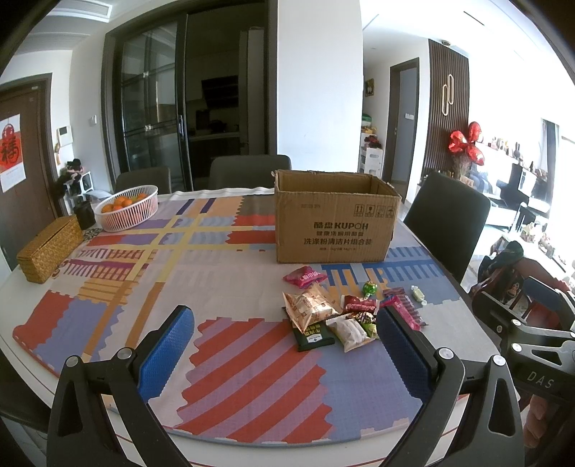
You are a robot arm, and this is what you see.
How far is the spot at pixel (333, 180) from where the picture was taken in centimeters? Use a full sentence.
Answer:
The distance between the lens and the spot at pixel (333, 180) is 48.3 cm.
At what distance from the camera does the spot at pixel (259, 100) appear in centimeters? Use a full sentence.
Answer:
Seen from the camera, the spot at pixel (259, 100) lies at a depth of 137.9 cm.
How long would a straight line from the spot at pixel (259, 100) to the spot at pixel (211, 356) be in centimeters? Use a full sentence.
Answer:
The spot at pixel (211, 356) lies at a distance from the spot at pixel (259, 100) of about 165.9 cm.
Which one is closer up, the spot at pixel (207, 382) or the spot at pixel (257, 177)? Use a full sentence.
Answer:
Of the spot at pixel (257, 177) and the spot at pixel (207, 382), the one nearer the lens is the spot at pixel (207, 382).
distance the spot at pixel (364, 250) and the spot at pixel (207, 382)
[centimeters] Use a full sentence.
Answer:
distance from the spot at pixel (364, 250) to the spot at pixel (207, 382) is roughly 36.0 cm
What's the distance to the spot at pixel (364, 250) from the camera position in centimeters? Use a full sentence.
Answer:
The spot at pixel (364, 250) appears at a camera distance of 42.1 cm.
